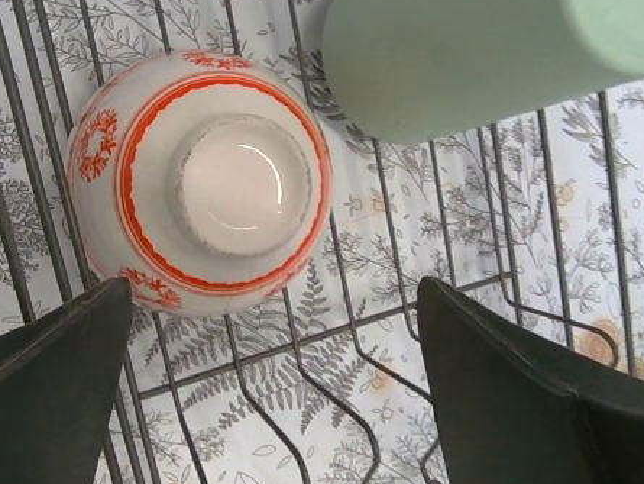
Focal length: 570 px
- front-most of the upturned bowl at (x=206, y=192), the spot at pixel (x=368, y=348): the upturned bowl at (x=206, y=192)
